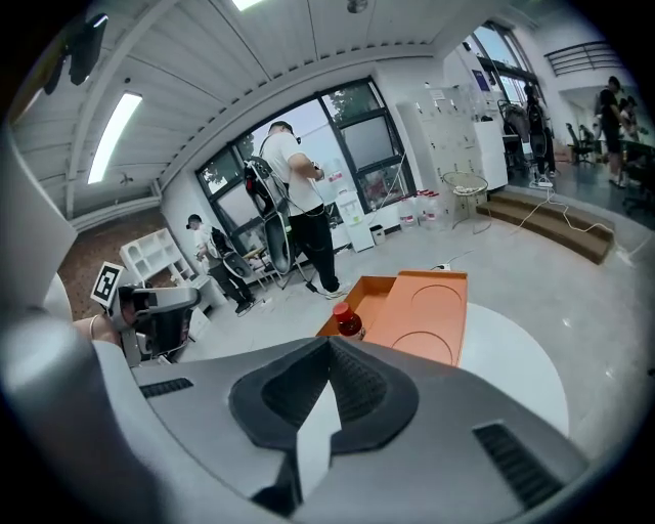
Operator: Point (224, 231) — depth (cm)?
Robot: 274.4
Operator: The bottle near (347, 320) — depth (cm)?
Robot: 25.2
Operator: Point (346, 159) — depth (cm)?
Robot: 223.3
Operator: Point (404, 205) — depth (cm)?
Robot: 212.1
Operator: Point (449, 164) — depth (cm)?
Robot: 155.8
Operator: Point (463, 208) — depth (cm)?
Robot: 176.9
